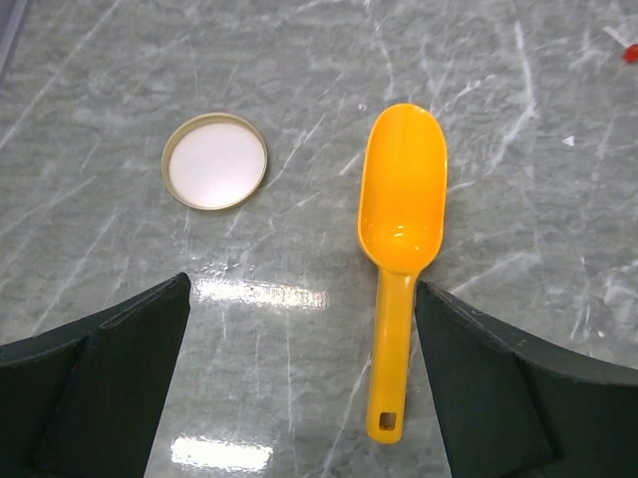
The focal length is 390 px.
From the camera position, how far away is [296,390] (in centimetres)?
27.7

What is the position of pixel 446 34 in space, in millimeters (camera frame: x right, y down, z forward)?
(118, -191, 357)

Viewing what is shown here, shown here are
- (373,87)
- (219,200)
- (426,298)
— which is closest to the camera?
(426,298)

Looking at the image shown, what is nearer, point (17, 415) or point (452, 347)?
point (17, 415)

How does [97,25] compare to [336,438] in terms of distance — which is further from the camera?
[97,25]

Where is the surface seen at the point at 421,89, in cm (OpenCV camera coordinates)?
(9.1, -13.4, 34.1)

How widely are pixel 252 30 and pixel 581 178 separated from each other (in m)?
0.32

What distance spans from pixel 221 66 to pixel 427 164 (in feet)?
0.68

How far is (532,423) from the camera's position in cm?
6.9

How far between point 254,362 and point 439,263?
15.7 centimetres

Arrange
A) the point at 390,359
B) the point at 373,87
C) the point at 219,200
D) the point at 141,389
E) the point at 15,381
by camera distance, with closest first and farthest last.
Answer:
the point at 15,381
the point at 141,389
the point at 390,359
the point at 219,200
the point at 373,87

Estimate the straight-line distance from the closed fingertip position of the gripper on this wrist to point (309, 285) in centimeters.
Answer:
14.8

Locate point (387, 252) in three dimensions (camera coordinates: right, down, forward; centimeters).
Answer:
(4.8, 0.7, 26.7)

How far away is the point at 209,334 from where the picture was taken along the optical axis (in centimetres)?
28.8

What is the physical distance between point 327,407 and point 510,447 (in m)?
0.21

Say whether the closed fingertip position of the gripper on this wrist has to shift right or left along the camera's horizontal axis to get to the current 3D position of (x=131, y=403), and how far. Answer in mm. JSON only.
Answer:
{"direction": "left", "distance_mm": 44}

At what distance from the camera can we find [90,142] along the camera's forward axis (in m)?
0.33

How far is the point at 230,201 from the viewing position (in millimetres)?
312

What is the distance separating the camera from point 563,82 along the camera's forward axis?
34.2cm

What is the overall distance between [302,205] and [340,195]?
0.03 metres

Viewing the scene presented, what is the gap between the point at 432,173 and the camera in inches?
10.73

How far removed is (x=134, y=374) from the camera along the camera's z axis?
0.10 metres

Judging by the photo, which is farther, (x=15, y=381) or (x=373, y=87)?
(x=373, y=87)

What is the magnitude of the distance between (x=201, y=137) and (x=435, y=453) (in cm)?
30.0

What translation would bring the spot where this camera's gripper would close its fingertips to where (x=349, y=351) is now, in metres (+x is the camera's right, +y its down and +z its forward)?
(0.029, 0.062, 0.134)

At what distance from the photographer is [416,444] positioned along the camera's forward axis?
26.6 centimetres

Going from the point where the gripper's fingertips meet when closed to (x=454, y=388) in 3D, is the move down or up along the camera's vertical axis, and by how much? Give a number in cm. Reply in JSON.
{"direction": "down", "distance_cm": 2.3}
